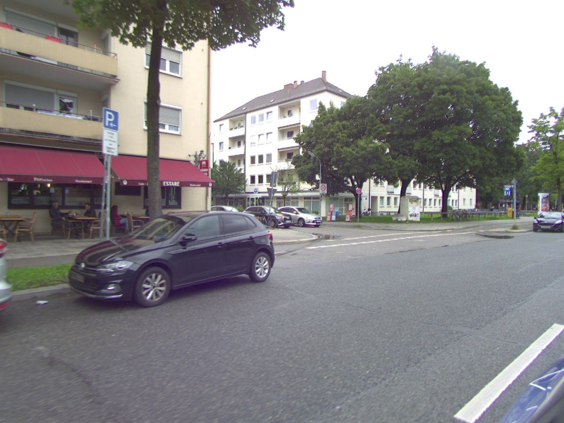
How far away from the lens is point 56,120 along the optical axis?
13091 mm

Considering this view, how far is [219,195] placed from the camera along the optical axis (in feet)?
196

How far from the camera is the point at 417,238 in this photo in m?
18.3

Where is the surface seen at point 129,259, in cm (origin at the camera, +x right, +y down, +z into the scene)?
(-226, 69, 517)

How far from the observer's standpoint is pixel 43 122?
1275 cm

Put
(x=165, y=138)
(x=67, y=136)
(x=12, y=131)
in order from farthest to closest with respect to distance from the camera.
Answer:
(x=165, y=138) → (x=67, y=136) → (x=12, y=131)

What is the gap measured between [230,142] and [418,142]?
114 feet

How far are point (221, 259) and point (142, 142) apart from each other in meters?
11.5

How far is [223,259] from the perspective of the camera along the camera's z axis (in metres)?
6.52

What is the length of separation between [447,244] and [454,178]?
2253 centimetres

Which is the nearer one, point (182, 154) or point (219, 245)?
point (219, 245)

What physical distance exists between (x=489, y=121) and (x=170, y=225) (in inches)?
1228

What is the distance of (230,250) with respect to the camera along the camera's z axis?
6613 millimetres

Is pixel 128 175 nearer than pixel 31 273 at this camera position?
No

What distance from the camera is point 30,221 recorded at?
37.4ft

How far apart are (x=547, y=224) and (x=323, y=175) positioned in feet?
62.5

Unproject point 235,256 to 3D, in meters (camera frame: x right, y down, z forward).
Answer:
(-0.90, 0.83, 6.79)

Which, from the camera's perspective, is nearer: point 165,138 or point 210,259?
point 210,259

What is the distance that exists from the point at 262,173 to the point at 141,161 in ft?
125

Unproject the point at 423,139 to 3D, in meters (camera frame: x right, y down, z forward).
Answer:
(11.75, -5.78, 30.97)

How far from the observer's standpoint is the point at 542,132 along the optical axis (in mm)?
41719

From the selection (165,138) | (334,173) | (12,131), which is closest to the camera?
(12,131)

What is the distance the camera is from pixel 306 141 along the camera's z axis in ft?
114
